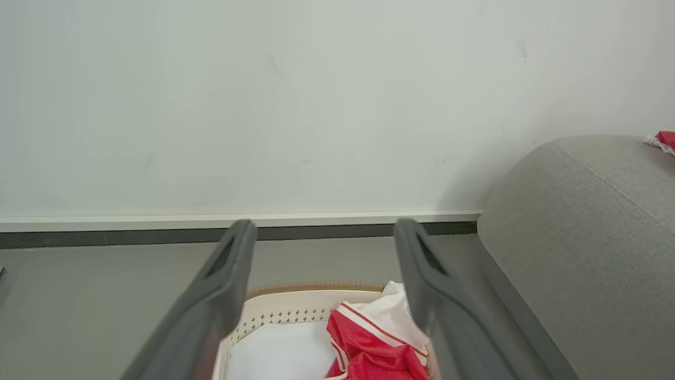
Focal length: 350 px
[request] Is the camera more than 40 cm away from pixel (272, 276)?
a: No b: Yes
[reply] b
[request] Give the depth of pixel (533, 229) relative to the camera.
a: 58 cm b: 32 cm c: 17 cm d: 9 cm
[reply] a
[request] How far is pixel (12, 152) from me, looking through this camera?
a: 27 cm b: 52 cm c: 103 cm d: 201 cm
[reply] b
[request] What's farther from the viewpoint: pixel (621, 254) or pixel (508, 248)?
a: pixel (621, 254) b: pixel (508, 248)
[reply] b
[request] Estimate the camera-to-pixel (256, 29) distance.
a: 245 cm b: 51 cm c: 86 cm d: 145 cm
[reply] b
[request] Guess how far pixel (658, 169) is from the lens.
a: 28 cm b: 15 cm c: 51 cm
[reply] c
